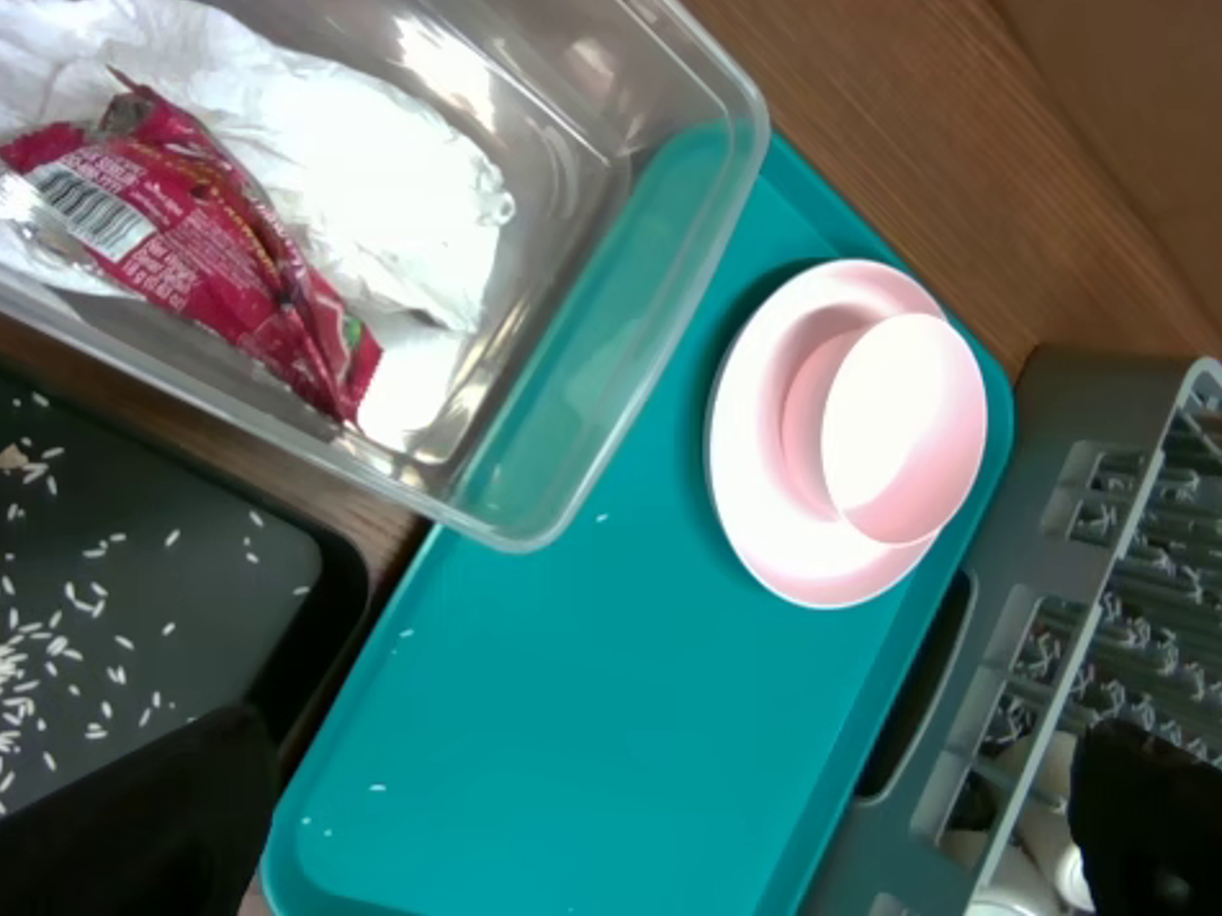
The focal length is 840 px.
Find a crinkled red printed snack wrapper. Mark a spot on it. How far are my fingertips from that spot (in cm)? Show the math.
Where the fingertips would meet: at (669, 751), depth: about 9.5 cm
Crinkled red printed snack wrapper: at (145, 204), depth: about 24.5 cm
Forward = object depth - fingertip depth = 24.5 - 9.5 = 15.0 cm
Right of the fingertips: about -15.7 cm
Down from the fingertips: about -10.8 cm
Straight-line distance = sqrt(forward^2 + right^2 + down^2) = sqrt(15.0^2 + (-15.7)^2 + (-10.8)^2) = 24.3 cm
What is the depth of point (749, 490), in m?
0.423
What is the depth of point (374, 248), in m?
0.302
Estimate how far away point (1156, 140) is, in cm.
53.4
